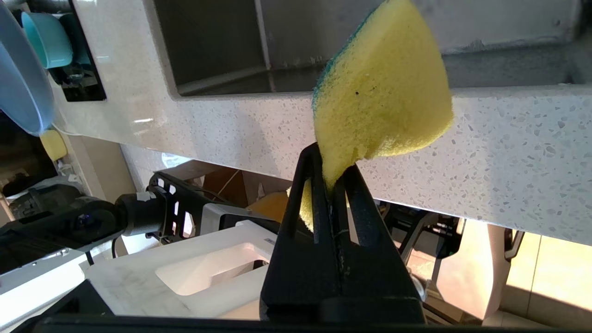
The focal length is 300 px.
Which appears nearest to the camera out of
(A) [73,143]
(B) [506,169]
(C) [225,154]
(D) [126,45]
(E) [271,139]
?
(B) [506,169]

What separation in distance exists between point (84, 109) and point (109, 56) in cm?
31.3

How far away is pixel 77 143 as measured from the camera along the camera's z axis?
1.102m

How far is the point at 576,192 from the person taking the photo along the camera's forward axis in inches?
7.40

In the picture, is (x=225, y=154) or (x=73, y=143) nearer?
(x=225, y=154)

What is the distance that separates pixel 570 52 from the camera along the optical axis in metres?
0.265

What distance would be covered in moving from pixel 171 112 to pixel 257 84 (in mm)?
161

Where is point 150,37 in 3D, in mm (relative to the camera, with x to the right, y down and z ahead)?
(-227, -202, 462)

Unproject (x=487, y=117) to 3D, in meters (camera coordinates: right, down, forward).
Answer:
(0.132, -0.035, 0.206)

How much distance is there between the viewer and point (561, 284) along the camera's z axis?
965 millimetres

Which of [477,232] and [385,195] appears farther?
[477,232]

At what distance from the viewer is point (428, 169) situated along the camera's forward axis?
24.6 cm

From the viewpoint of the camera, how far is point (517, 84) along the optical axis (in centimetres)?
20.4

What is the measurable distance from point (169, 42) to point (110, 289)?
37.0 cm

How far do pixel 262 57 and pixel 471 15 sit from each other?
0.377 metres

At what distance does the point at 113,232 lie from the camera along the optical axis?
561 mm

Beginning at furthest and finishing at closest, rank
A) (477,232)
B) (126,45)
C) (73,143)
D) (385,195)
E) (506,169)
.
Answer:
(73,143)
(477,232)
(126,45)
(385,195)
(506,169)

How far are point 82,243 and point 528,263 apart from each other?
1282 millimetres

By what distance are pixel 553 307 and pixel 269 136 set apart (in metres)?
1.207

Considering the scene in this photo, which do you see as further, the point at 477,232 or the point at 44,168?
the point at 44,168

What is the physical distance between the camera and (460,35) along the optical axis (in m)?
0.376

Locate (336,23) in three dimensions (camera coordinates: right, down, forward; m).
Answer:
(0.066, -0.238, 0.492)

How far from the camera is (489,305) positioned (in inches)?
36.52
